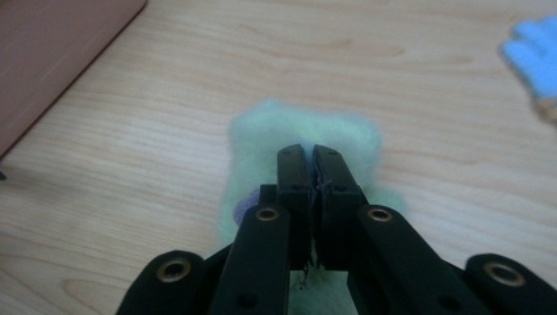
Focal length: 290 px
Prompt: Would the spot at [44, 288] be more than 23 centimeters from the camera in this shot? Reply YES or NO.
Response: NO

Prompt: Verify: the spot at [354, 19] has smaller depth from the camera than the spot at [377, 152]. Reply YES or NO.
Response: NO

Prompt: From this vantage point, how far off is the spot at [527, 61], in centimetres? Just the number.
Response: 20.6

Prompt: Give the depth of the spot at [116, 226] relative to the camera. Report lengths in centimetres. Just the number.
Response: 16.5

